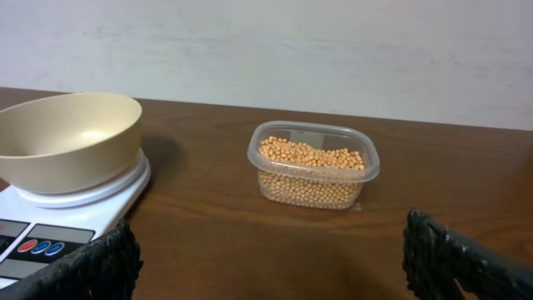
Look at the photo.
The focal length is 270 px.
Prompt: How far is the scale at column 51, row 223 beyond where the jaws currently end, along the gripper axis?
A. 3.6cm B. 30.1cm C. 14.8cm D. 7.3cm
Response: C

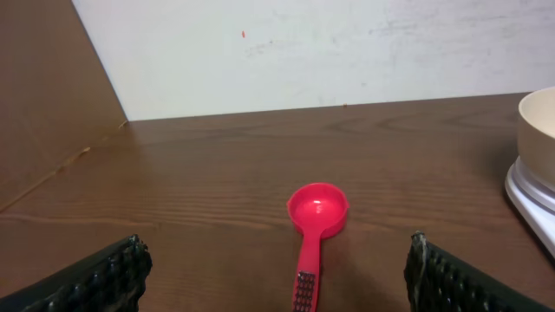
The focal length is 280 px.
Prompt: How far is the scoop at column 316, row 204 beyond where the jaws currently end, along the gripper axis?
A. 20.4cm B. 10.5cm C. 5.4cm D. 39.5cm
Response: A

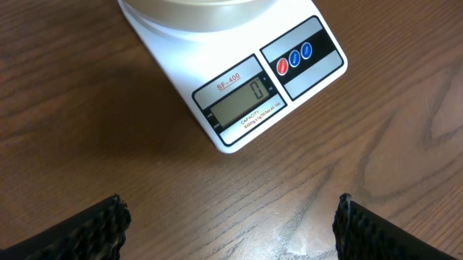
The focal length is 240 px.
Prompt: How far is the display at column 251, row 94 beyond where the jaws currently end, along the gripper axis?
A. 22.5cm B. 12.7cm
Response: B

